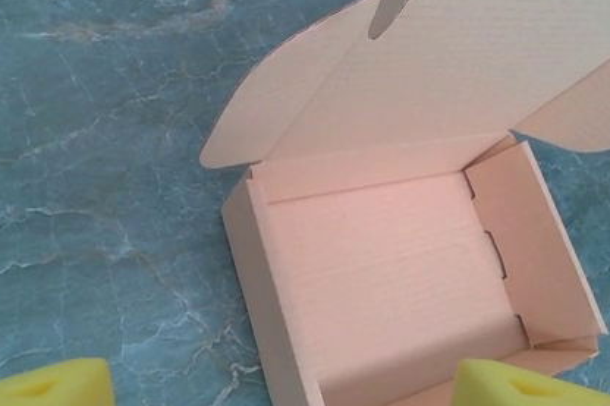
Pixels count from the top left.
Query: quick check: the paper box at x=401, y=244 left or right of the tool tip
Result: right
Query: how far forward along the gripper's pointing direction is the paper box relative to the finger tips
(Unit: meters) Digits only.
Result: 0.175
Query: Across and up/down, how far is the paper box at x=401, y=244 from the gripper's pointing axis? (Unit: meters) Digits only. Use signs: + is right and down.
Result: (0.059, 0.085)
